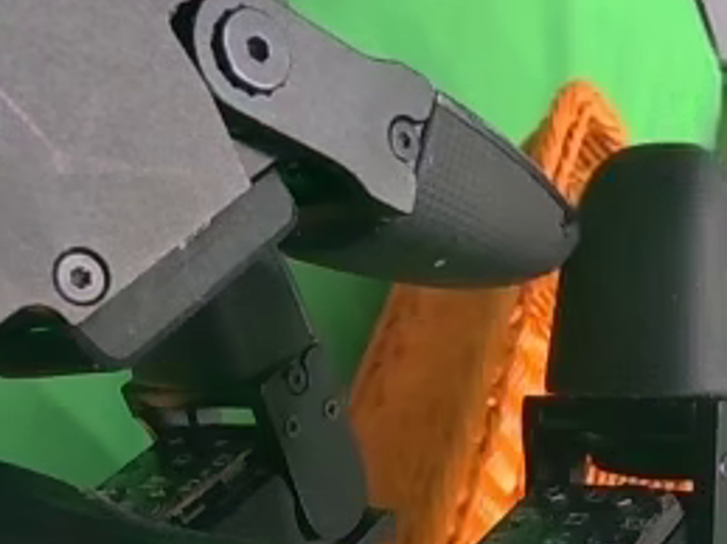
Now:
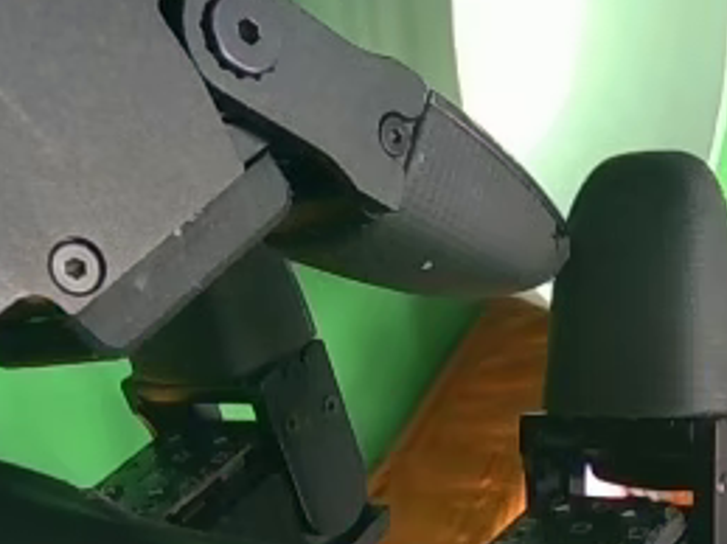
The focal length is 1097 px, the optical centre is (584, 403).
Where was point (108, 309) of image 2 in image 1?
on the gripper
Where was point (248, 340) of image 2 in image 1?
on the gripper
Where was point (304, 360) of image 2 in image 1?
on the gripper
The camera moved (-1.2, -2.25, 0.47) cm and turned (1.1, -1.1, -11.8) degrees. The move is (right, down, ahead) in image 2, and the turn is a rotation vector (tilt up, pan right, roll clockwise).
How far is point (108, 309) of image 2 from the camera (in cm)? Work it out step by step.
In image 1: it moves with the camera, so can't triangulate
Depth ≈ 9.8 cm
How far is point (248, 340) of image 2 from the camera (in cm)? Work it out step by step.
In image 1: it moves with the camera, so can't triangulate
Depth ≈ 15.9 cm
